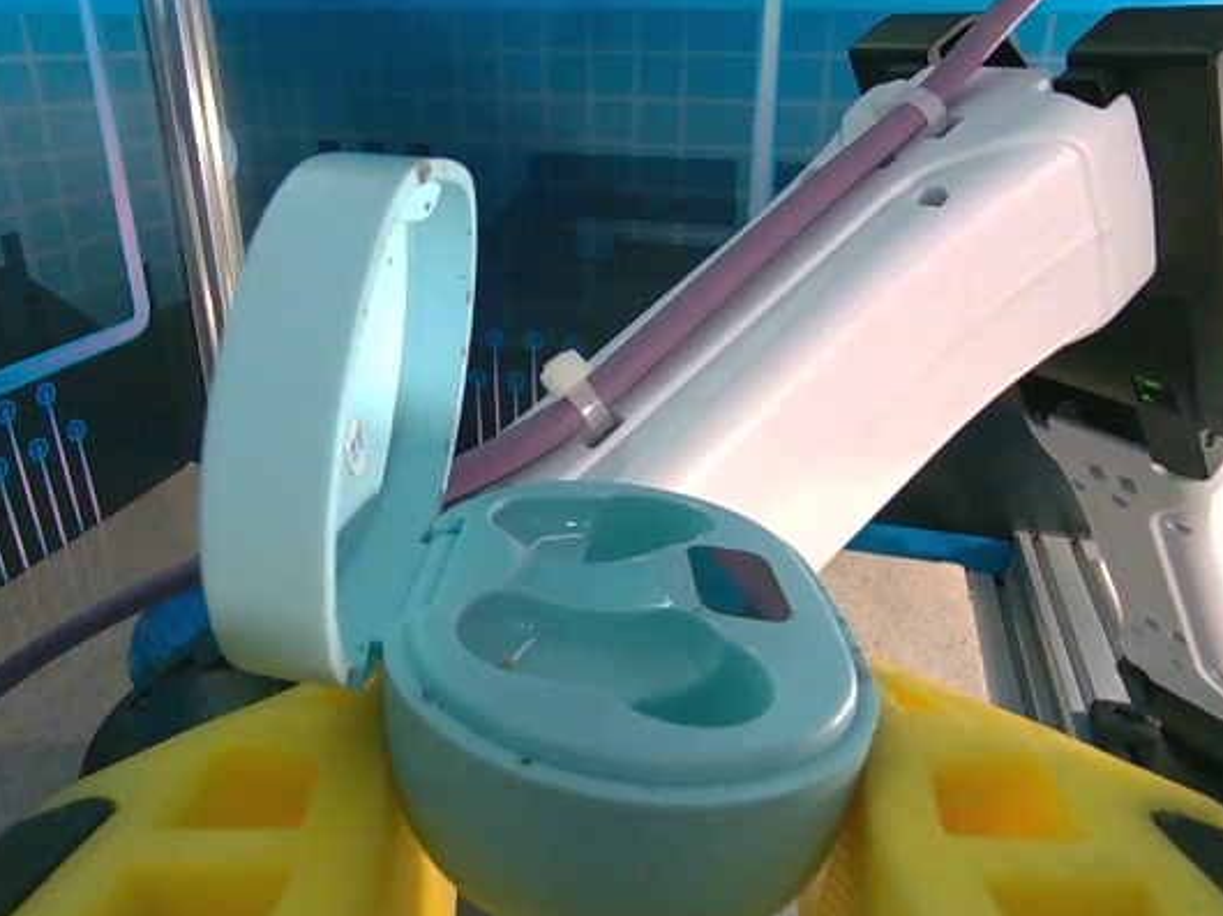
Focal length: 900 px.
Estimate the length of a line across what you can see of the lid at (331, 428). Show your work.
Real size ≈ 4.3 cm
Edge pixels: (290, 676), (376, 157)
Apparent size = √((376 - 290)² + (676 - 157)²) = 526 px
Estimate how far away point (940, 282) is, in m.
0.170
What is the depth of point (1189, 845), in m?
0.060
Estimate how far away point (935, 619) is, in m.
0.633
